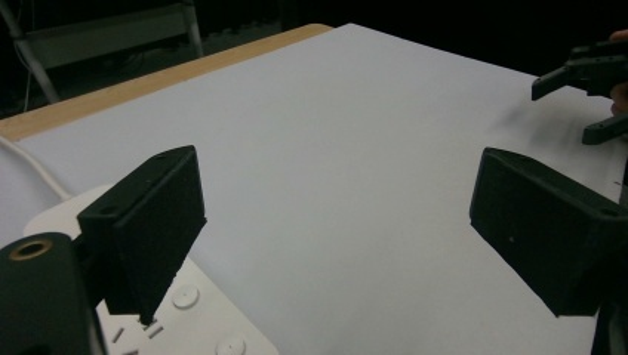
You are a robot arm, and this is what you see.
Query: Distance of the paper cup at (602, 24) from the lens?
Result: I can't tell, because I don't see any paper cup.
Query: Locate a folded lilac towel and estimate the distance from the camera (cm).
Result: I'd need a view that shows the folded lilac towel, and this one doesn't.
